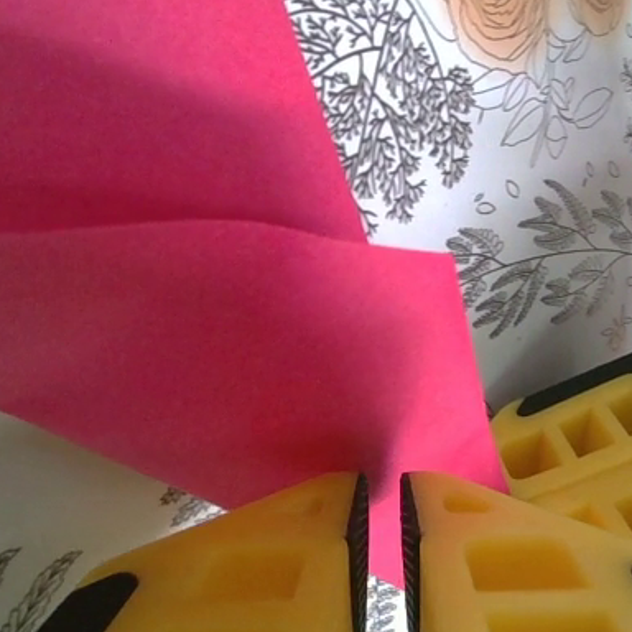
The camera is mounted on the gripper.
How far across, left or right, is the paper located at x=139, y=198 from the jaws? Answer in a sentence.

Lining my fingers up with the paper located at x=139, y=198 takes a sideways move of 28 millimeters to the left.

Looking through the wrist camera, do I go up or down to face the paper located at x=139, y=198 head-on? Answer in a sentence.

In the camera picture, the vertical way to aim at the paper located at x=139, y=198 is up.

